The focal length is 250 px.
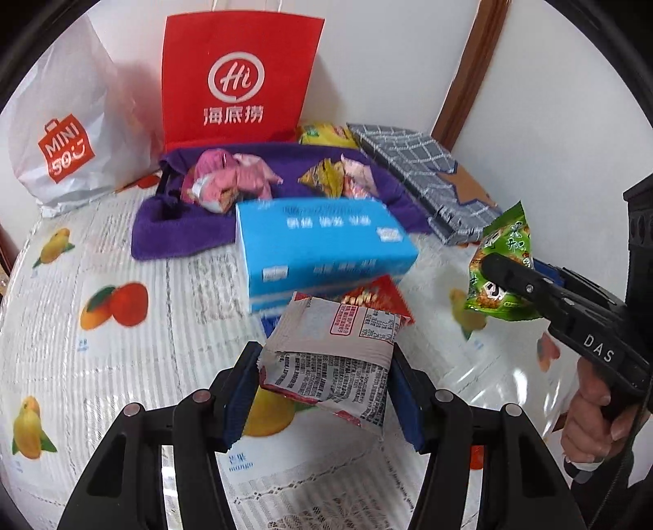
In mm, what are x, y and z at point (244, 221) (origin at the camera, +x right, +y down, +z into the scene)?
(-64, -51, 194)

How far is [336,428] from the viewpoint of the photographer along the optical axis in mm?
158

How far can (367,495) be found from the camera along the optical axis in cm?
12.9

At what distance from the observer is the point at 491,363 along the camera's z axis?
8.60 inches

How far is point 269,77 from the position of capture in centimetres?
27.5

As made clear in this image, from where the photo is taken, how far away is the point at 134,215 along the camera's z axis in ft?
0.827

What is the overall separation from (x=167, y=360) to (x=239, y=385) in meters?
0.124

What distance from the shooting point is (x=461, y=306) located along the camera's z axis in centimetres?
26.7

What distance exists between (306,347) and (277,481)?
0.355ft

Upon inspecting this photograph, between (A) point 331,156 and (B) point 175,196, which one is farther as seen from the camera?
(A) point 331,156

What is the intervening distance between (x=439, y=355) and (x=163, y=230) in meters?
0.292

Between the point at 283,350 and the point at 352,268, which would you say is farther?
the point at 352,268

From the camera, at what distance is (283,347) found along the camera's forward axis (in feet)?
0.355

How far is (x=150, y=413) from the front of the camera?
65 mm

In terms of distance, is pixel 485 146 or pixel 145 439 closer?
pixel 145 439

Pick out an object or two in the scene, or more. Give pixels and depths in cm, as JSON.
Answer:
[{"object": "fruit-print tablecloth", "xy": [122, 367], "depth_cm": 14.7}]

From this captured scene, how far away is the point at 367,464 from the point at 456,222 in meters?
0.326

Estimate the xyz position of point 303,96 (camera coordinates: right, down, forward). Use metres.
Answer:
(-0.029, -0.300, 0.319)
